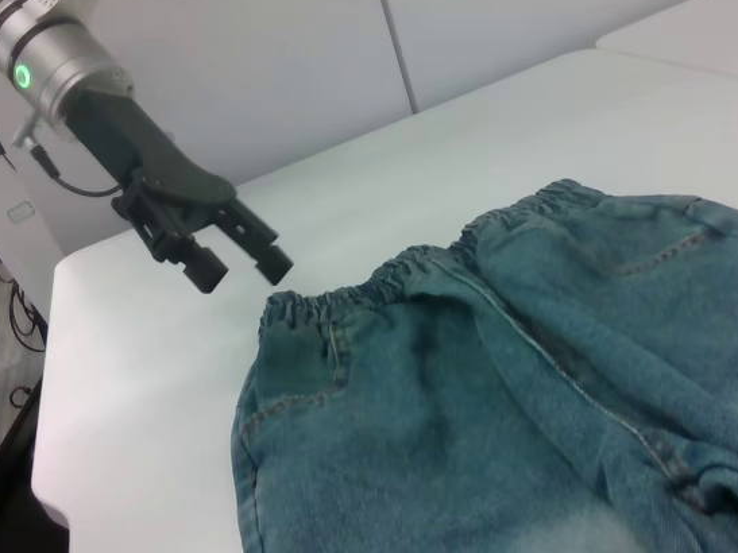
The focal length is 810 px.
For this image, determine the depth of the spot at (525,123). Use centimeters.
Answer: ~74.2 cm.
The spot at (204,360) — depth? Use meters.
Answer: ~0.551 m.
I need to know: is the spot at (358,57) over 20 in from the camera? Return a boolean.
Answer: True
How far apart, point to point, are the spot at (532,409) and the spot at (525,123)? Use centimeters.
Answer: ~41.1 cm.
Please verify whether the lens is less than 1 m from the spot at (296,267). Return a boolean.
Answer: True
